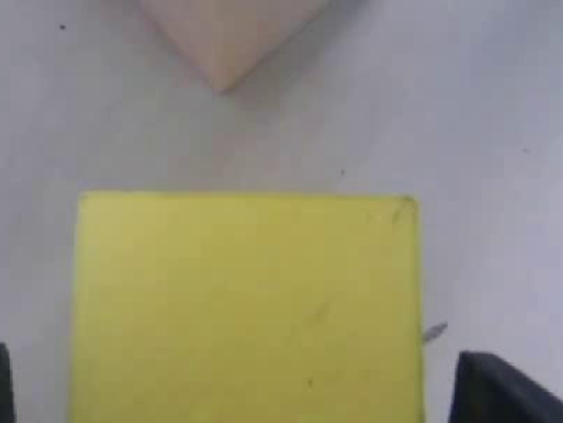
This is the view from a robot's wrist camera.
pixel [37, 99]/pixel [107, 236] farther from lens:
pixel [37, 99]
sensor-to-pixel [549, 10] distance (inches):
8
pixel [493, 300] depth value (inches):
7
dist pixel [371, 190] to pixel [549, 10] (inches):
3
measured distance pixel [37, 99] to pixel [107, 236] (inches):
3
